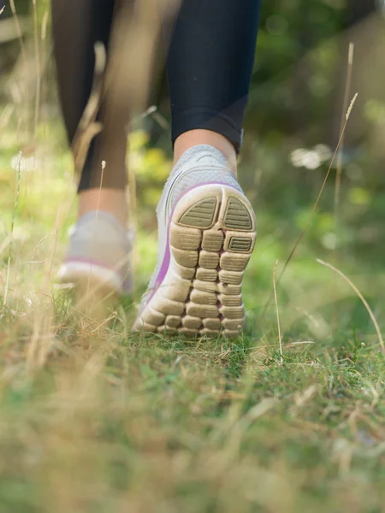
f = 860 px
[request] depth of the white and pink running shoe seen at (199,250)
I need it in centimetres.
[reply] Approximately 91.5cm.
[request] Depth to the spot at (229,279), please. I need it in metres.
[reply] The spot at (229,279) sits about 0.927m away.
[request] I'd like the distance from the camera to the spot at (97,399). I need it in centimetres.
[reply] About 67.5cm from the camera.
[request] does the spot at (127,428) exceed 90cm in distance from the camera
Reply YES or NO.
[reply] NO
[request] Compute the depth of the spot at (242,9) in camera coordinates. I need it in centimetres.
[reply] The depth is 98.8cm.
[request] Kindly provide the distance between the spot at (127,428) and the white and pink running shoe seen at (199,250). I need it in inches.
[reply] It comes to 11.5in.
